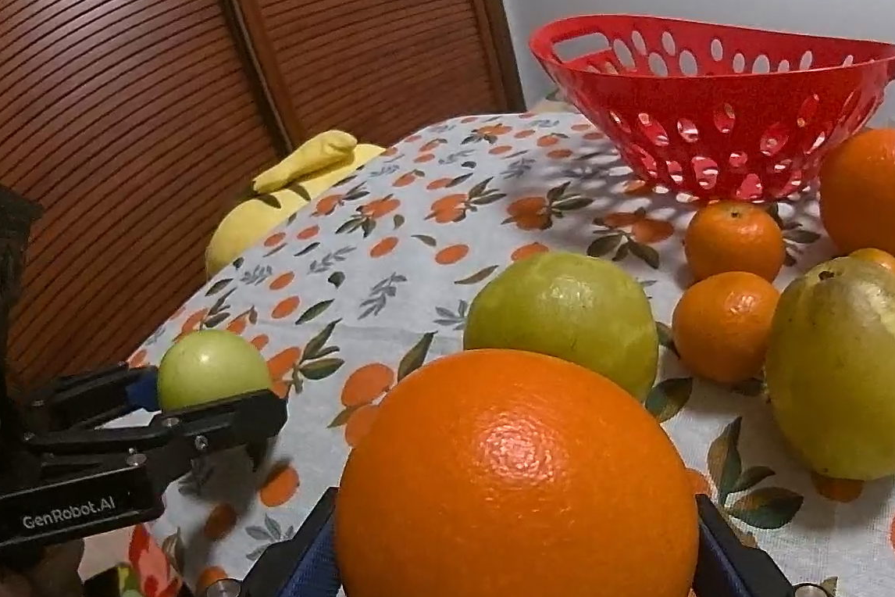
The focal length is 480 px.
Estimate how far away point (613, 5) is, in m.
1.66
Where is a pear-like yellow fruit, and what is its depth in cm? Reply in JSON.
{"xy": [853, 367], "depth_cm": 9.9}
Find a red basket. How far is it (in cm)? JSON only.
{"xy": [718, 98], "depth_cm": 17.5}
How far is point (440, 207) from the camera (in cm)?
32.4
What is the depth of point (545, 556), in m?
0.07
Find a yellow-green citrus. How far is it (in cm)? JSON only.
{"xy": [560, 318], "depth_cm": 12.8}
